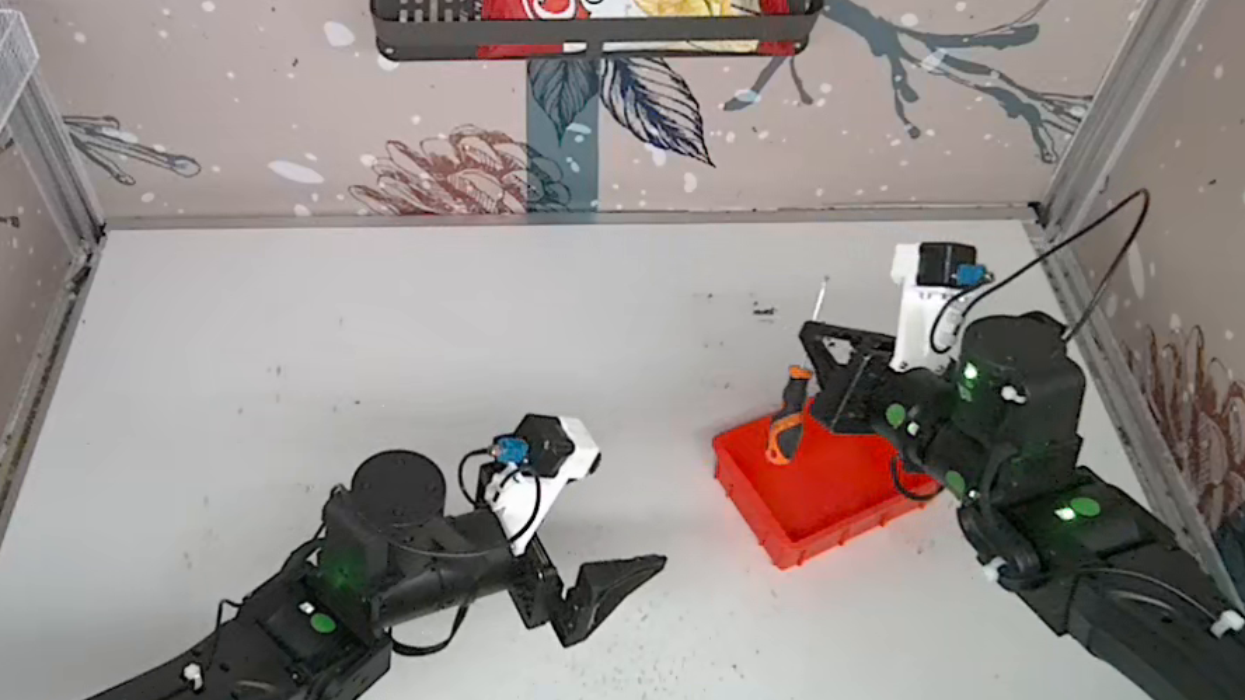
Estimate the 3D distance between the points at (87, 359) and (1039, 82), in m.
1.106
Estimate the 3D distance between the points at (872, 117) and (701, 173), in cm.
20.5
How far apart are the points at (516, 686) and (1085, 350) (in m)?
0.736
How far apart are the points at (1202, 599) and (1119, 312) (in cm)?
73.7
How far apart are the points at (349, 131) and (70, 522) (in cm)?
51.6
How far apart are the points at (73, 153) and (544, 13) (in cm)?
62.6
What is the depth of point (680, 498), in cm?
98.9
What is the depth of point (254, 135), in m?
1.192
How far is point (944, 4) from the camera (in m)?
1.065
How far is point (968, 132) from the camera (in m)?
1.190
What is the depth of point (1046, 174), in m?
1.226
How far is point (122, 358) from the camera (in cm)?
112.1
